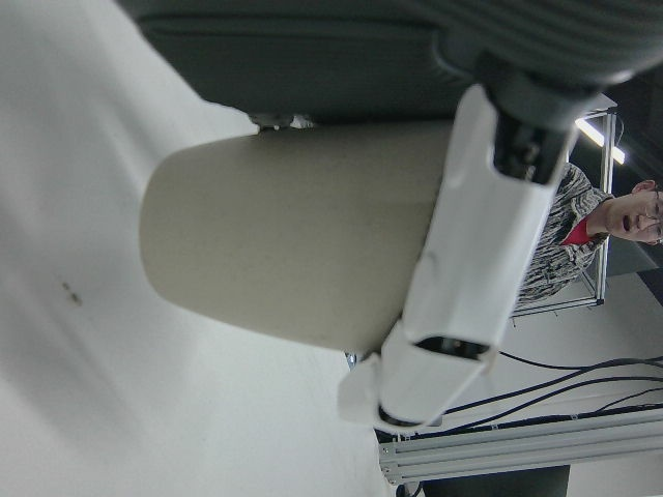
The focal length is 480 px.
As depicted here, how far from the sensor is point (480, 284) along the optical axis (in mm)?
81

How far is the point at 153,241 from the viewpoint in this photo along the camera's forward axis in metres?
0.130

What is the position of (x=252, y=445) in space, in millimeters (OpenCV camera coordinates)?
(-48, 119, 286)

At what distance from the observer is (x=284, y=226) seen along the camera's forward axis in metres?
0.112

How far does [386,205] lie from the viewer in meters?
0.103

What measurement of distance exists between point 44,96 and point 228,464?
194mm

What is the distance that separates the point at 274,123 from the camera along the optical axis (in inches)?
5.39

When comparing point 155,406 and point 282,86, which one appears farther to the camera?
point 155,406

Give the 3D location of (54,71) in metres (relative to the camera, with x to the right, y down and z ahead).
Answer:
(-0.104, -0.065, 0.179)

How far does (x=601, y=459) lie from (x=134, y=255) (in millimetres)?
702

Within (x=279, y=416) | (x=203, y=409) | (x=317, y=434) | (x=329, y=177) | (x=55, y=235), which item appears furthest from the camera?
(x=317, y=434)

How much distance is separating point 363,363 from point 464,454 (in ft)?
2.146

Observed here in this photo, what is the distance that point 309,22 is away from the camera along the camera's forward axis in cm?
7.4

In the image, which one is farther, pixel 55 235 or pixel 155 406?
pixel 155 406

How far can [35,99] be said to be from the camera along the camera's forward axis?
0.166m

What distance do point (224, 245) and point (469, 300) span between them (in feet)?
0.206

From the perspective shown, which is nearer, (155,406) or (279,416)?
(155,406)

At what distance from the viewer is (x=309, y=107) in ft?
0.322

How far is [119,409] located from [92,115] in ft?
0.386

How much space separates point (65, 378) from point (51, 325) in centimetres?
1.8

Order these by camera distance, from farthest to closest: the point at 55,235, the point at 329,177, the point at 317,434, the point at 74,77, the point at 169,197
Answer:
the point at 317,434
the point at 74,77
the point at 55,235
the point at 169,197
the point at 329,177

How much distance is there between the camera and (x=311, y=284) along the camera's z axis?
0.110m

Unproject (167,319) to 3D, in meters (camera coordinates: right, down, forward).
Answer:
(-0.077, 0.034, 0.222)
